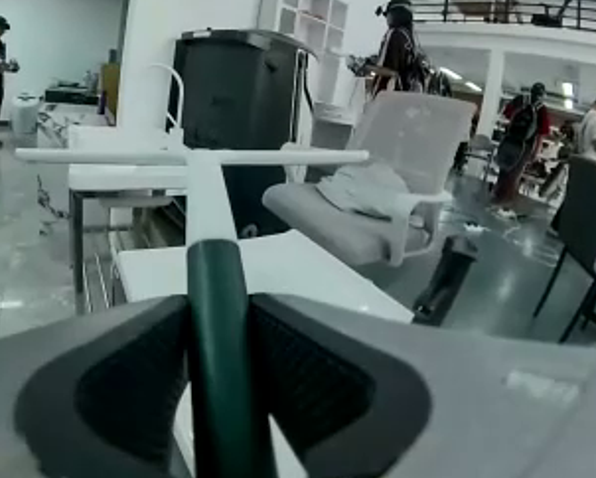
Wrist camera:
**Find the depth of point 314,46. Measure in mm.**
2599

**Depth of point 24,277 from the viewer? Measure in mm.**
1136

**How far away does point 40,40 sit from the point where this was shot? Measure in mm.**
2362

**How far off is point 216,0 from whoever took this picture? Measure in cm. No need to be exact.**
181

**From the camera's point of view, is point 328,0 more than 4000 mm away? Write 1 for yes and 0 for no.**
0

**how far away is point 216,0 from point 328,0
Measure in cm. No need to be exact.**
122

